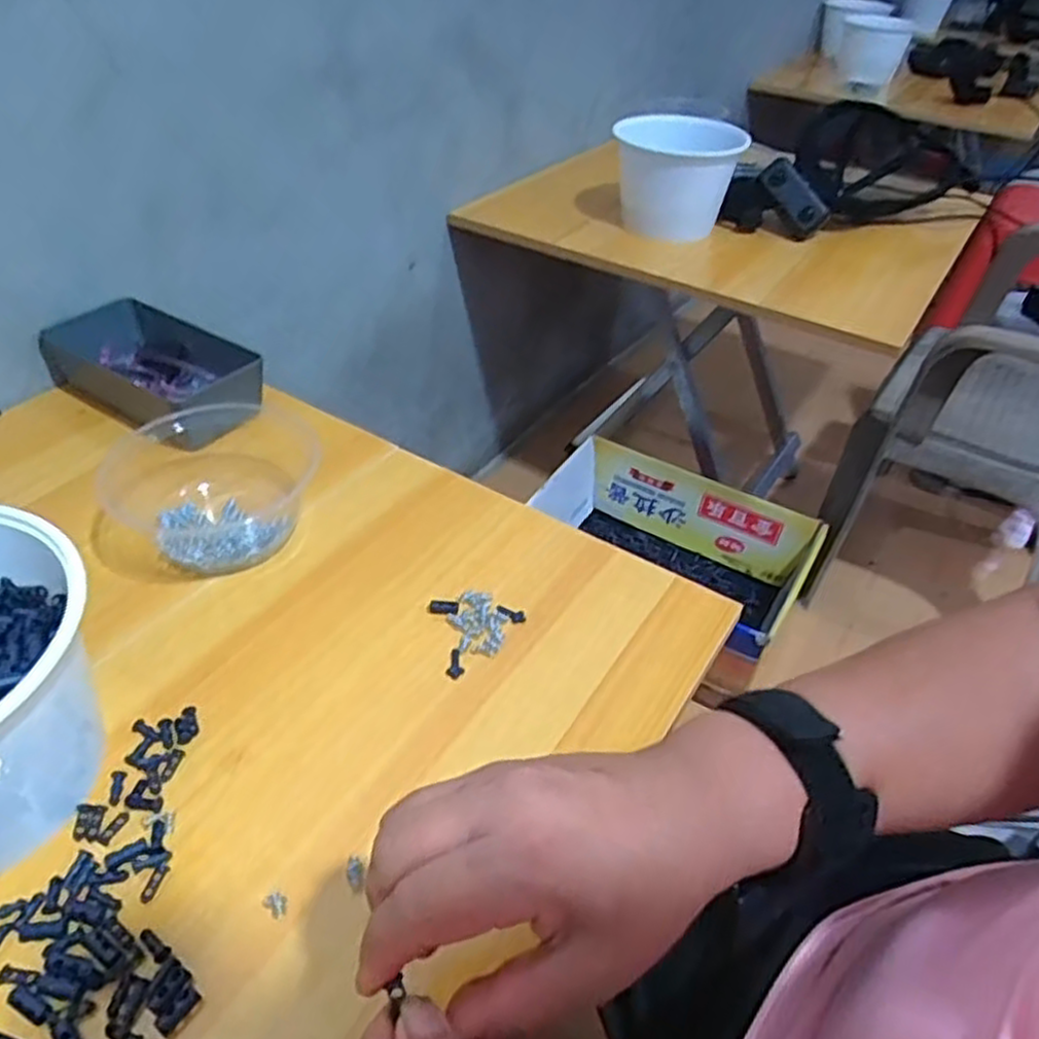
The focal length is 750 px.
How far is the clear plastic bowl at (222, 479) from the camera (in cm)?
54.3
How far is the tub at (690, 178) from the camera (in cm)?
97.7
